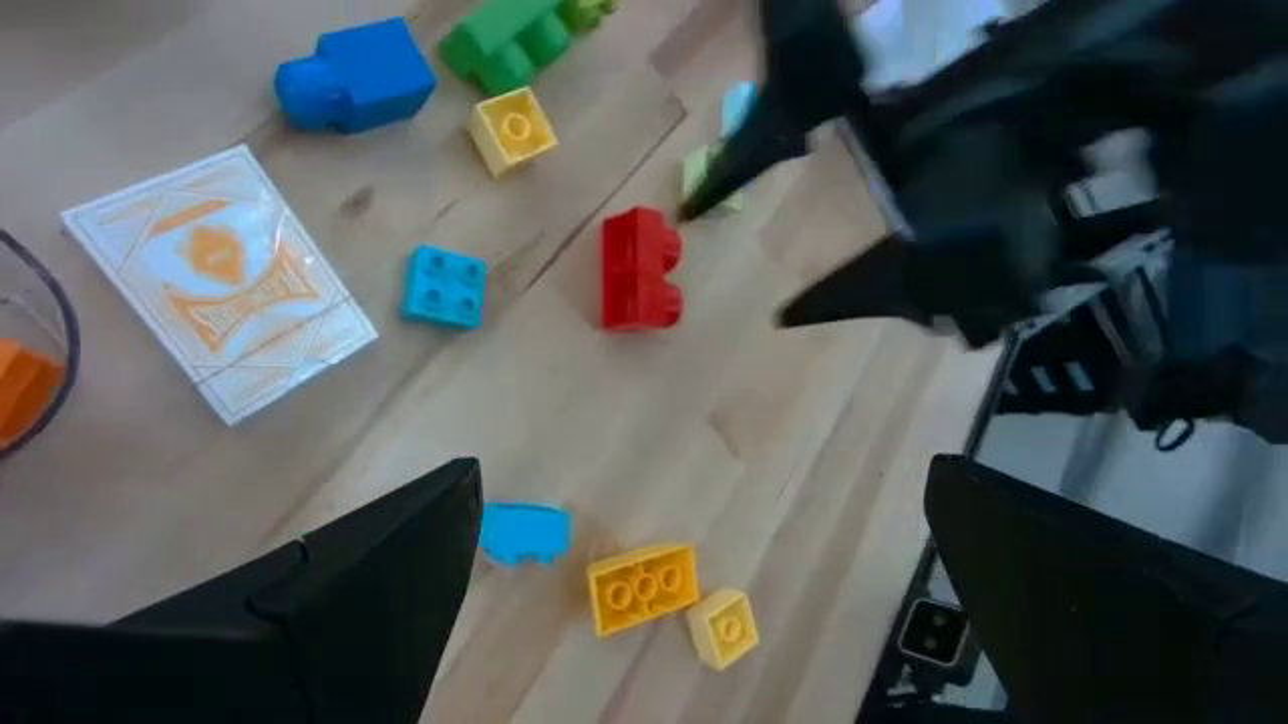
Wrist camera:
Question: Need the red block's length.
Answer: Approximately 6.5 centimeters.

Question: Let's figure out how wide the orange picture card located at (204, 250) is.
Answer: Approximately 6.5 centimeters.

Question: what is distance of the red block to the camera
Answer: Approximately 34.3 centimeters.

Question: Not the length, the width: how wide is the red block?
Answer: Approximately 3.7 centimeters.

